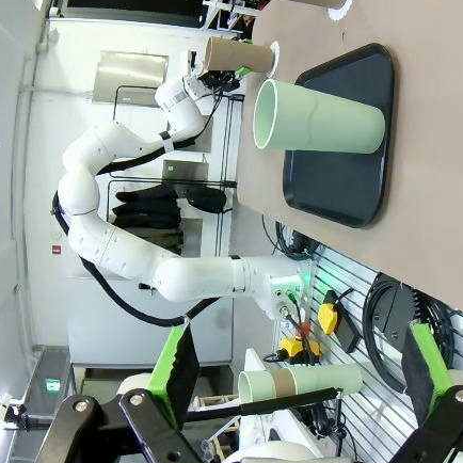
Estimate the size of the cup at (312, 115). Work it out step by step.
Real span ≈ 17.3 cm
Opposite edges: (254, 113), (384, 119)
Span in pixels = √((384 - 254)² + (119 - 113)²) = 130 px
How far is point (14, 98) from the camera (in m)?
3.083
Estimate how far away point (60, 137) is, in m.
3.699
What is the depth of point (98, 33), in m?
3.679
